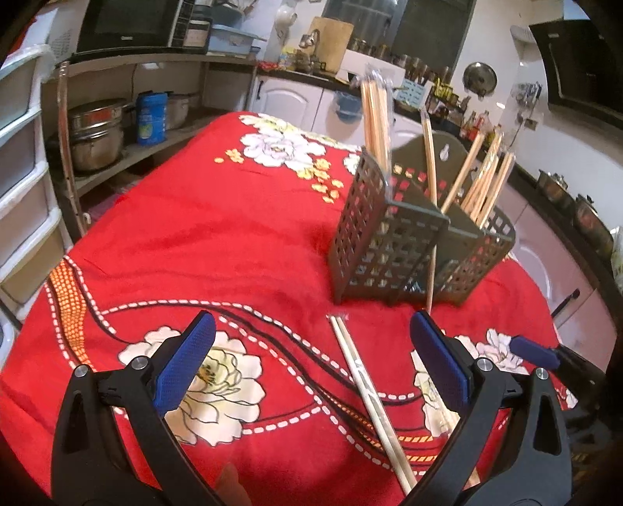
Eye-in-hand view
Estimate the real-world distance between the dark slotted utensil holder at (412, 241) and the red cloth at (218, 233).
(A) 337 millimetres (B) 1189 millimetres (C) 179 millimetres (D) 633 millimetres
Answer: C
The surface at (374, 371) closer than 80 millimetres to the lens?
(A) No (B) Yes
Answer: A
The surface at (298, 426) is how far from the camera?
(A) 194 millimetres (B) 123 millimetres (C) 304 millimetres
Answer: B
